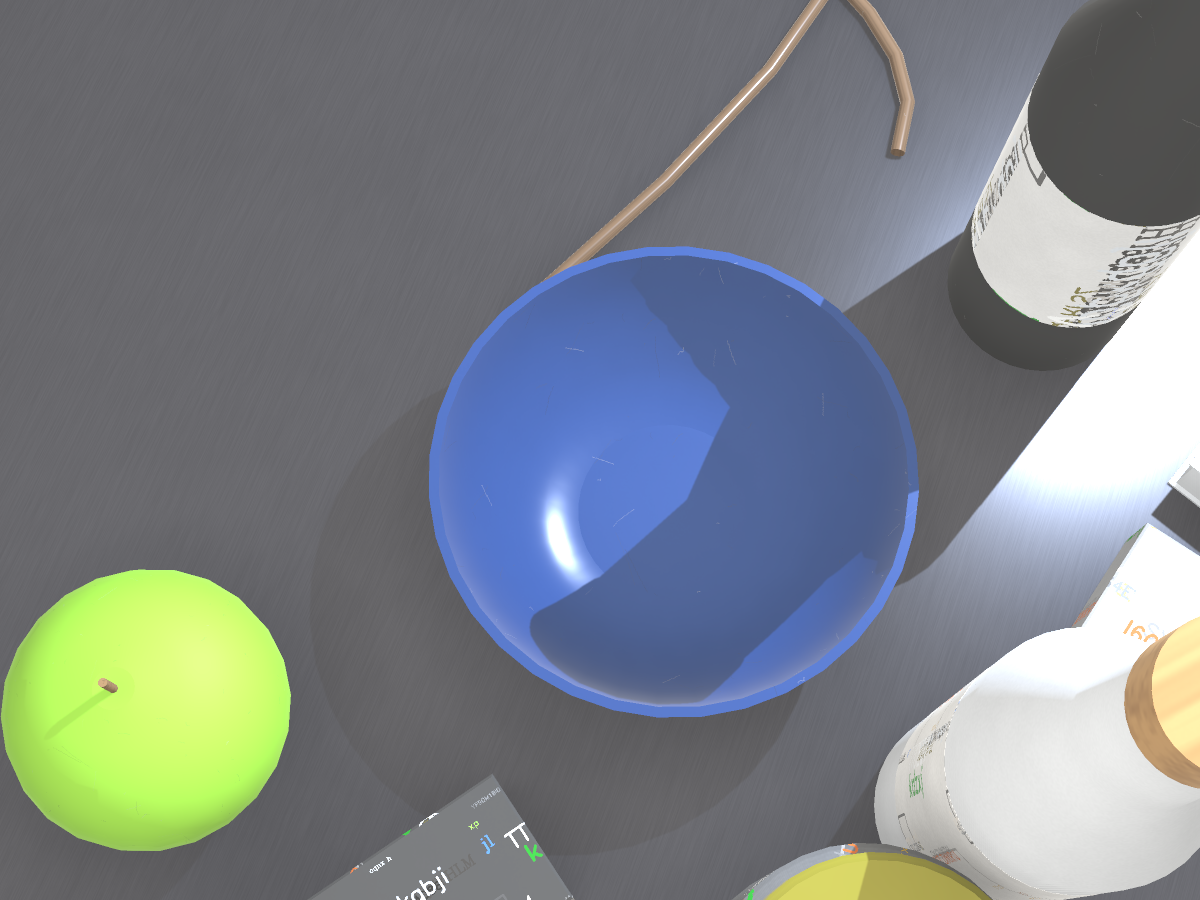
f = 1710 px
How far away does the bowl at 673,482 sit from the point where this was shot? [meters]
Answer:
0.550
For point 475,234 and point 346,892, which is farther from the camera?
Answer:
point 475,234
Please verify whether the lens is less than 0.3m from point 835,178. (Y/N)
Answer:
N
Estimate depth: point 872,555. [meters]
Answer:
0.513
